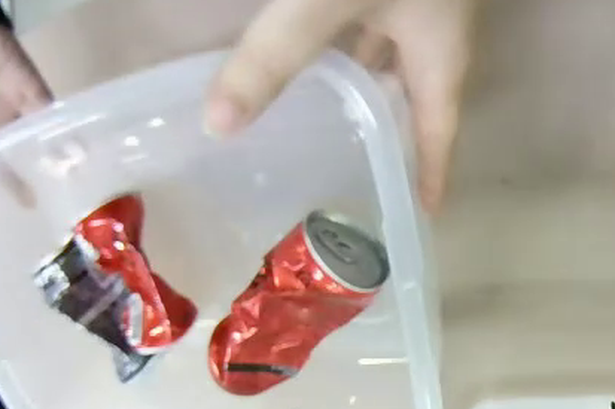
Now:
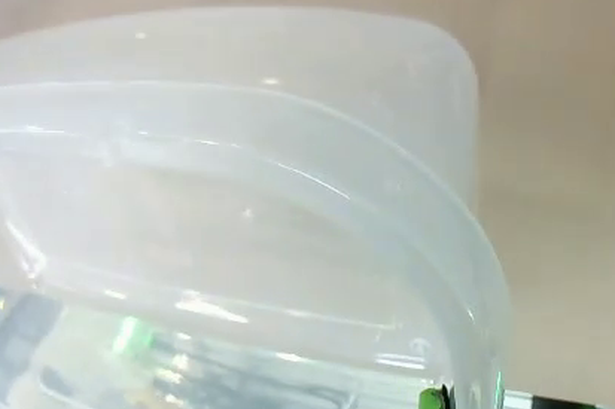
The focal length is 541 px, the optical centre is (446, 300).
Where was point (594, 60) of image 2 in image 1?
[560, 336]
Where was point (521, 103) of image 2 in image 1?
[518, 368]
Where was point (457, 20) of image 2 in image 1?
[470, 322]
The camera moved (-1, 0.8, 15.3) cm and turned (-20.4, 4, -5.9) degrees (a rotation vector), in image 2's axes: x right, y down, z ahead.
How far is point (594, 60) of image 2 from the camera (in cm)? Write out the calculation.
In image 1: (560, 336)
Lens distortion: too large to triangulate
Estimated depth ≈ 23.5 cm
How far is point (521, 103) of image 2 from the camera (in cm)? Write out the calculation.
In image 1: (518, 368)
Lens distortion: too large to triangulate
Estimated depth ≈ 26.0 cm
